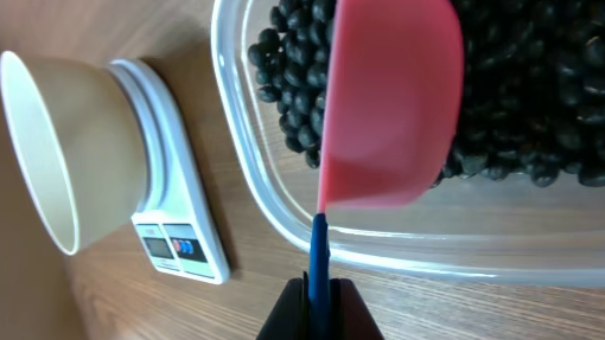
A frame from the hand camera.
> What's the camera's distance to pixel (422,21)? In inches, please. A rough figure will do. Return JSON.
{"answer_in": 4}
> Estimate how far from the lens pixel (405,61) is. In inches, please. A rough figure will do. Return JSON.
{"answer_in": 4}
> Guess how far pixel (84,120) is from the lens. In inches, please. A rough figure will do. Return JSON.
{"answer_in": 11}
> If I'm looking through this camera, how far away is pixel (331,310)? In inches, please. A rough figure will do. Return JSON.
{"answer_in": 3}
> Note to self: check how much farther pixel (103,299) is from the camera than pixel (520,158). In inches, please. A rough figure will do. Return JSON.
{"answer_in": 25}
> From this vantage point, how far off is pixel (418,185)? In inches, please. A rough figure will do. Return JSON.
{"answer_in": 4}
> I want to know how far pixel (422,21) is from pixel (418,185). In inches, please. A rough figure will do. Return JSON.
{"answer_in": 2}
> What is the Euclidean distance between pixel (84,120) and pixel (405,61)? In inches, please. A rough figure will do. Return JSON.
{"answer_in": 10}
